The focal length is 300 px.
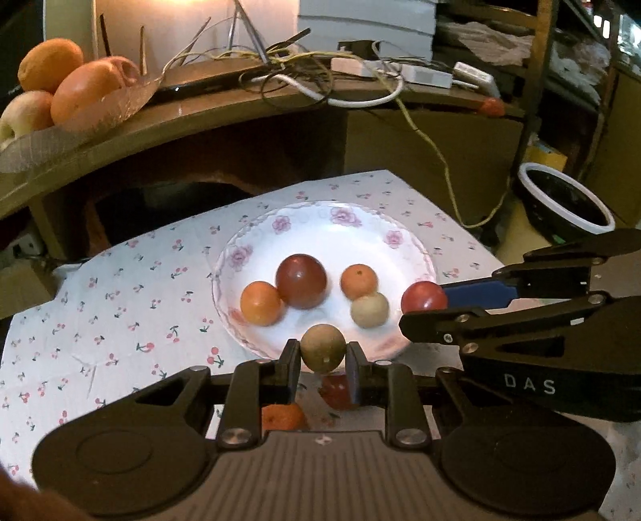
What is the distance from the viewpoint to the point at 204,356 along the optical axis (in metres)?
0.22

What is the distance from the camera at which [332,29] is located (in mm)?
496

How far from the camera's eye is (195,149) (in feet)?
1.20

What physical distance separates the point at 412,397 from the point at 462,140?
49.8 cm

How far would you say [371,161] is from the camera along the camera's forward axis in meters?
0.41

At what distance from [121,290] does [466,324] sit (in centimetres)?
30.2

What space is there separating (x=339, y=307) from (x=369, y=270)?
39 mm

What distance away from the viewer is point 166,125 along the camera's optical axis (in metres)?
0.24

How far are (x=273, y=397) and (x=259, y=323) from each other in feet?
0.38

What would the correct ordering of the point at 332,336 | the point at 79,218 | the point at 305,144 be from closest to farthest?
the point at 332,336, the point at 79,218, the point at 305,144

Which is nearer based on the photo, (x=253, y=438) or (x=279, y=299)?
(x=253, y=438)

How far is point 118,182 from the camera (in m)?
0.31

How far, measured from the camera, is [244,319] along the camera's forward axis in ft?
0.72

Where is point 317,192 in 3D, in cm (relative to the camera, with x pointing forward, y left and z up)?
(36.3, 0.6, 10.5)

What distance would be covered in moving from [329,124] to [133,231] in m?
0.32

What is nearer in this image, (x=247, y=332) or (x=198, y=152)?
(x=247, y=332)

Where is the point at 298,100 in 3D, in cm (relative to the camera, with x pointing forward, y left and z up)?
(29.4, 2.7, 19.9)

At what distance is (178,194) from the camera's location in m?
0.38

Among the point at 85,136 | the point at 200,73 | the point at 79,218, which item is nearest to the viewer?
the point at 85,136

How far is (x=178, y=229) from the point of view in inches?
12.59

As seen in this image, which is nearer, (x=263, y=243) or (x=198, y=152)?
(x=263, y=243)

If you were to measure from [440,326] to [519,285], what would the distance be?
0.169 ft

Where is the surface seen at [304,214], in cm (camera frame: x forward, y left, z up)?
(29.5, 1.8, 6.3)
